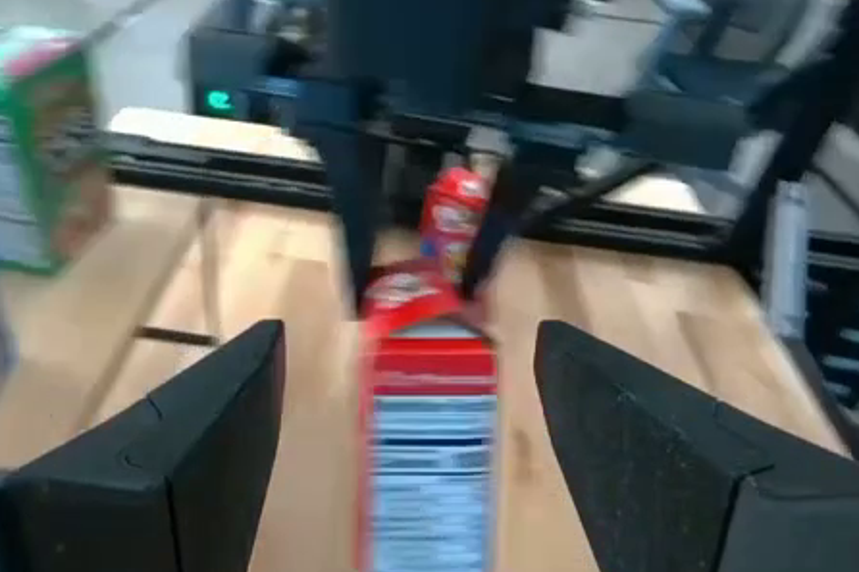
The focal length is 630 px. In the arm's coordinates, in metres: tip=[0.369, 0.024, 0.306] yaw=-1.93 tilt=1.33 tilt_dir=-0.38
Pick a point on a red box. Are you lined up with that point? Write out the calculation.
Red box: at (428, 411)
Where the gripper would land if it went straight down: below the image
Offset right in the image ≈ 0.014 m
Offset up in the image ≈ 0.047 m
Image right, in the arm's axes = (cos(yaw), sin(yaw)) = (cos(-1.93), sin(-1.93)) = (-0.352, -0.936)
Image up, in the arm's axes = (-sin(yaw), cos(yaw)) = (0.936, -0.352)
Move = offset right × image right + offset up × image up = 0.014 × (-0.352, -0.936) + 0.047 × (0.936, -0.352) = (0.039, -0.030) m
Target = tip + move = (0.369, 0.024) + (0.039, -0.030) = (0.408, -0.006) m
Length of the move = √(0.039² + (-0.030)²) = 0.049 m
Lined up (within 0.02 m)? 0.049 ≥ 0.02, so no
